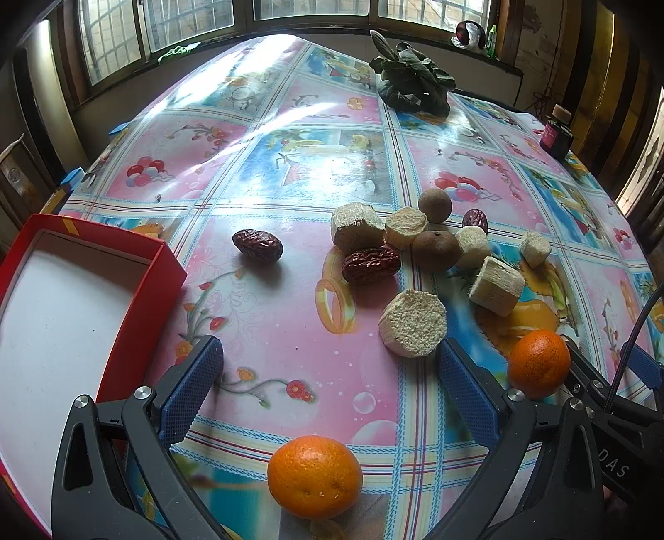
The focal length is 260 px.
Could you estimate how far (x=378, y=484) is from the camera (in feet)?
0.254

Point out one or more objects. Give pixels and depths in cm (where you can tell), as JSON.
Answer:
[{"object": "tablecloth", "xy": [265, 137], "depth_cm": 23.2}, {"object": "red box", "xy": [137, 307], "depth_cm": 9.2}, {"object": "windows", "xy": [165, 29]}]

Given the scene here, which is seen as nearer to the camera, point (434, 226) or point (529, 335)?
point (529, 335)

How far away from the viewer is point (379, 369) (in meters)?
0.108

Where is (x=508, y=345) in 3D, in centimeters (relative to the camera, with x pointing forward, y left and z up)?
(11.2, -9.9, -4.1)

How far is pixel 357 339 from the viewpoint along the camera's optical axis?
0.117m

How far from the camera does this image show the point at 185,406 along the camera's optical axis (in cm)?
7.3

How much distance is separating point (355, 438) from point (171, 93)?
0.422 metres

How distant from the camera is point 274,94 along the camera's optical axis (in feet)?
0.889

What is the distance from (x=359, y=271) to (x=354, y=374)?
49 millimetres

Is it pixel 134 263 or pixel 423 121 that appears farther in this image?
pixel 423 121

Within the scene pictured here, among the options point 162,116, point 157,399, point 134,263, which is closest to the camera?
point 157,399

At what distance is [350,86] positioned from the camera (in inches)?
12.77

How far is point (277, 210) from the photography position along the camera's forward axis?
16.6cm

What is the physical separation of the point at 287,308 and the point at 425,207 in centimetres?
10.3

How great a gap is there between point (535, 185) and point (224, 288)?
1.027ft

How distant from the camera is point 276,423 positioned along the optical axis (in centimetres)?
9.4

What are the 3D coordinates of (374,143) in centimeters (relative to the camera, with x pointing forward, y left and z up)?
(22.2, -4.3, 12.3)
